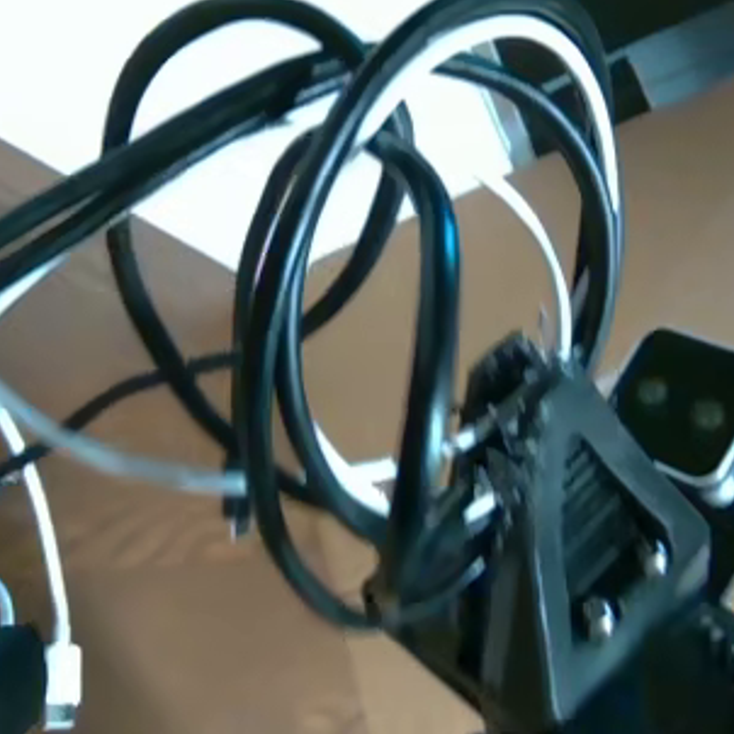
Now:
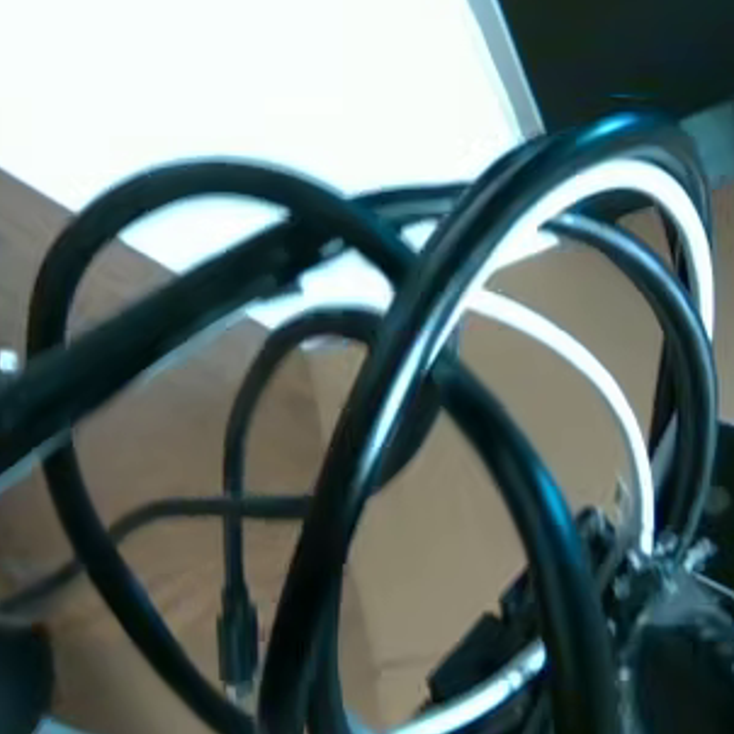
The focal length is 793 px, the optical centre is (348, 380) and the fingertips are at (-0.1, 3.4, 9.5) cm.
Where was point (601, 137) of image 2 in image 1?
out of view
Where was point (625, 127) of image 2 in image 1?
out of view
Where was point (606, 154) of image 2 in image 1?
[506, 4]
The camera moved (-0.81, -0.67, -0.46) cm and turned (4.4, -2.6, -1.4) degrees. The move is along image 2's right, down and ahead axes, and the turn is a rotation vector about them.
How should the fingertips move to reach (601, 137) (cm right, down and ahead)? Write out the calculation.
Match in image 1: out of view, so can't triangulate
Depth by eye ~ 9.0 cm
Right of the camera = (x - centre x) * depth / focal length = (601 - 348) * 9.0 / 793 = 2.9 cm
Down from the camera = (y - centre y) * depth / focal length = (137 - 380) * 9.0 / 793 = -2.8 cm
Offset = (right, down, depth) - fingertips = (2.9, -2.8, 9.0) - (-0.1, 3.4, 9.5) = (3.0, -6.2, -0.5) cm
Is that point where the fingertips would close? no
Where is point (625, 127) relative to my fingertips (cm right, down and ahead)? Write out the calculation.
Match in image 1: out of view, so can't triangulate
Depth by eye ~ 9.2 cm
Right of the camera = (x - centre x) * depth / focal length = (625 - 348) * 9.2 / 793 = 3.2 cm
Down from the camera = (y - centre y) * depth / focal length = (127 - 380) * 9.2 / 793 = -2.9 cm
Offset = (right, down, depth) - fingertips = (3.2, -2.9, 9.2) - (-0.1, 3.4, 9.5) = (3.3, -6.3, -0.3) cm
Is that point where the fingertips would close? no
